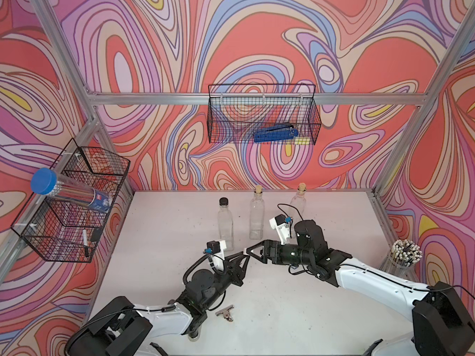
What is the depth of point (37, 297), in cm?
70.9
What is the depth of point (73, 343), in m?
0.445
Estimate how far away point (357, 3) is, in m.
0.741
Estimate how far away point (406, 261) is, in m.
0.802
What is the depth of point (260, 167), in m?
1.172
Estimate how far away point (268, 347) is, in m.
0.809
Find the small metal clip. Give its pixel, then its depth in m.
(225, 311), 0.870 m
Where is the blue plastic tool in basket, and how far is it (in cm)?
(284, 132), 91.6 cm
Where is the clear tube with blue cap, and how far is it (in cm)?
(45, 181), 63.3 cm
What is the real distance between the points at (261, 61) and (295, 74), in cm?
12.6
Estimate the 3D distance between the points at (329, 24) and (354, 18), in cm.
6.8
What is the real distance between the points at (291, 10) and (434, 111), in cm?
59.9
